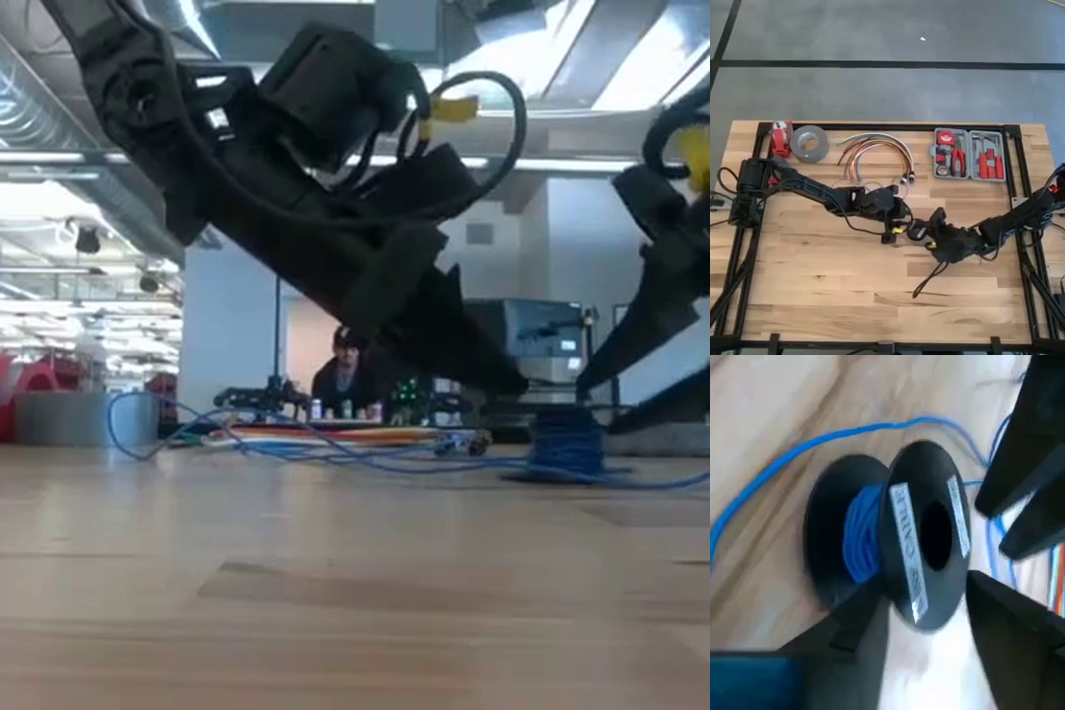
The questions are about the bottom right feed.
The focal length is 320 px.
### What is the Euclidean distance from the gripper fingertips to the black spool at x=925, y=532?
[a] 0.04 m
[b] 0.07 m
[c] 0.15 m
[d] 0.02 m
d

